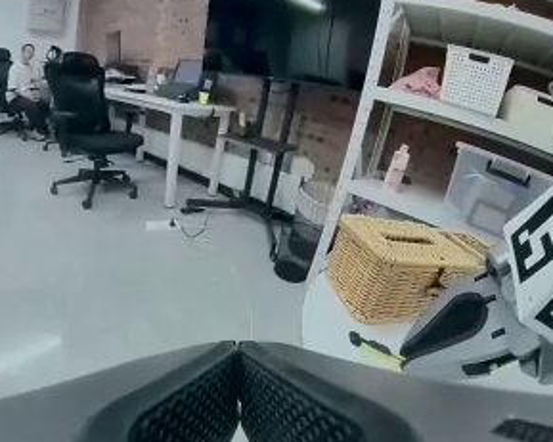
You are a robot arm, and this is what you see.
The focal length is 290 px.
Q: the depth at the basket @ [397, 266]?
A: about 0.34 meters
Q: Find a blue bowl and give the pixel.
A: blue bowl not found
